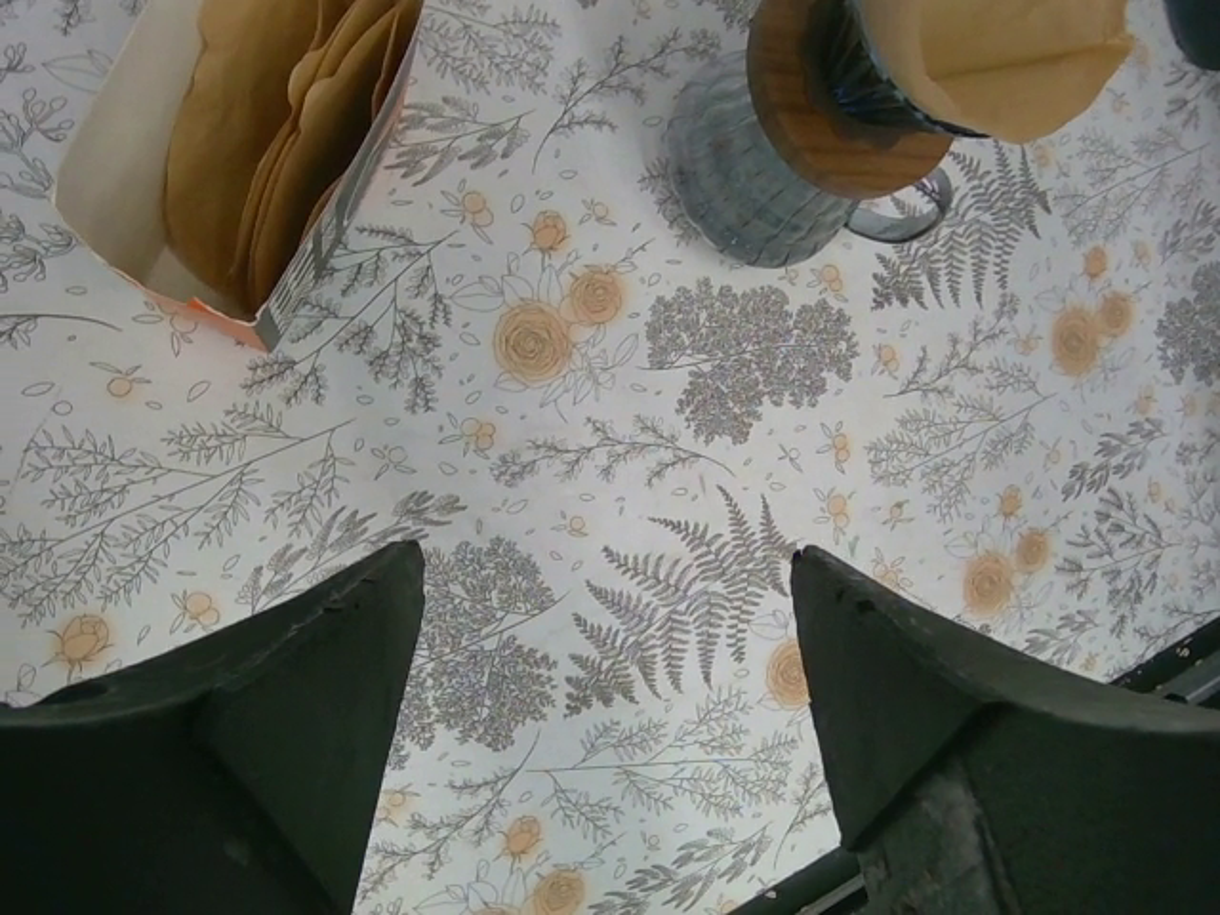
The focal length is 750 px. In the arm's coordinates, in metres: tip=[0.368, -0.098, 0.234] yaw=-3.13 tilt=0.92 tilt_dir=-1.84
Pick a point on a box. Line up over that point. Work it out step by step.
Box: at (111, 170)
Where the gripper would land: (454, 505)
Error right in the image ≈ -0.116 m
Error up in the image ≈ 0.105 m
Image right, in the arm's axes = (cos(yaw), sin(yaw)) = (cos(-3.13), sin(-3.13)) = (-1.000, -0.012)
Image up, in the arm's axes = (-sin(yaw), cos(yaw)) = (0.012, -1.000)
Move = error right · image right + error up · image up = -0.116 · (-1.000, -0.012) + 0.105 · (0.012, -1.000) = (0.117, -0.104) m
New position = tip + move = (0.368, -0.098) + (0.117, -0.104) = (0.485, -0.202) m
Distance to move = √(0.117² + (-0.104)²) = 0.157 m
Lined up before moving (within 0.02 m)? 0.157 ≥ 0.02, so no
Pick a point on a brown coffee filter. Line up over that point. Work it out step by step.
Brown coffee filter: at (1001, 67)
Where the gripper would land: (454, 505)
Error right in the image ≈ 0.179 m
Error up in the image ≈ 0.169 m
Image right, in the arm's axes = (cos(yaw), sin(yaw)) = (cos(-3.13), sin(-3.13)) = (-1.000, -0.012)
Image up, in the arm's axes = (-sin(yaw), cos(yaw)) = (0.012, -1.000)
Move = error right · image right + error up · image up = 0.179 · (-1.000, -0.012) + 0.169 · (0.012, -1.000) = (-0.177, -0.171) m
New position = tip + move = (0.368, -0.098) + (-0.177, -0.171) = (0.191, -0.269) m
Distance to move = √((-0.177)² + (-0.171)²) = 0.246 m
Lined up before moving (within 0.02 m)? 0.246 ≥ 0.02, so no
